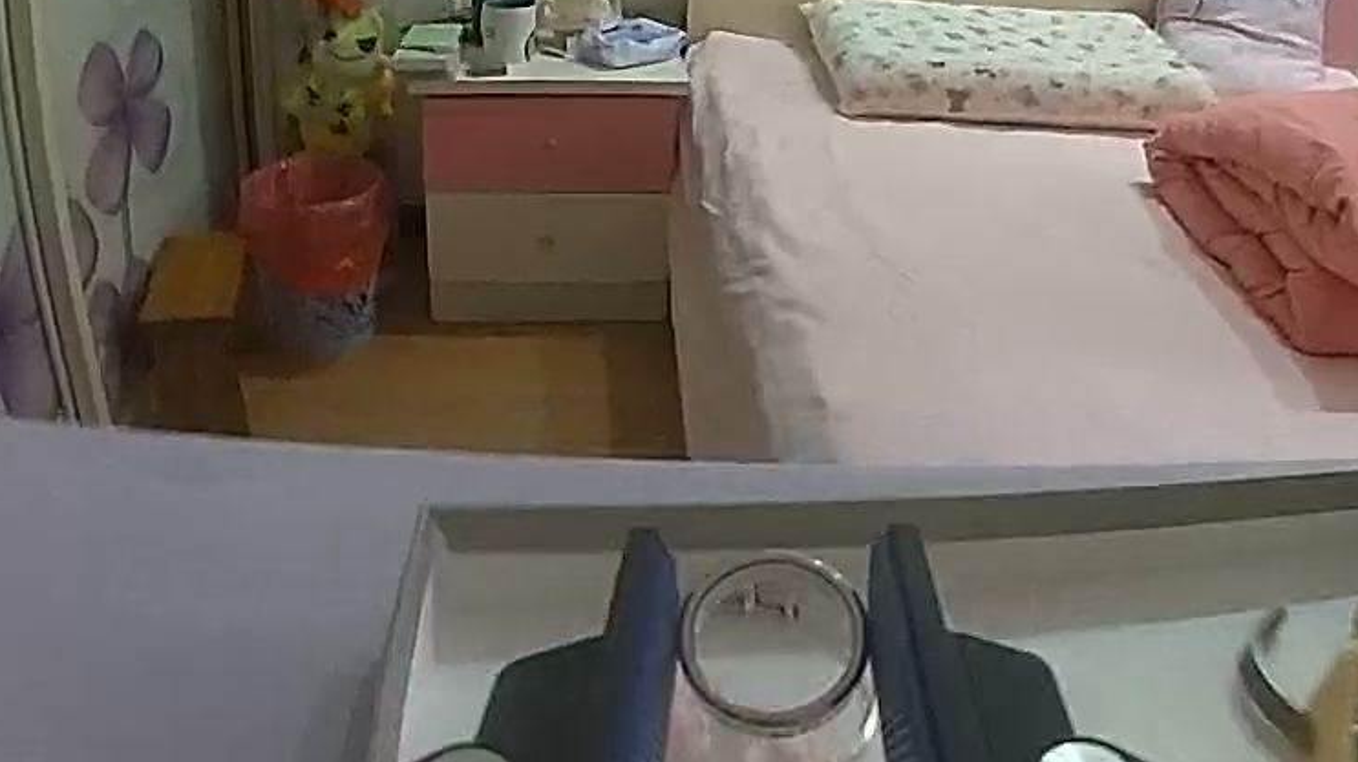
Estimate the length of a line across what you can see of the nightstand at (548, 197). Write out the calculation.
Real span ≈ 47.0 cm
Edges: (546, 55), (551, 320)
Apparent span = √((551 - 546)² + (320 - 55)²) = 265 px
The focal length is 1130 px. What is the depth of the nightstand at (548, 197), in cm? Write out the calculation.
Depth = focal length · real span / apparent span = 1130 · 47.0 / 265 = 200.4 cm
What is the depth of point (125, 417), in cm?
150.9
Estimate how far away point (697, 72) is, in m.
1.911
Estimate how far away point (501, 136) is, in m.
1.841
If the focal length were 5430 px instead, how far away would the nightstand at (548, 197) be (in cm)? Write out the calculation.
Depth = focal length · real span / apparent span = 5430 · 47.0 / 265 = 963.1 cm
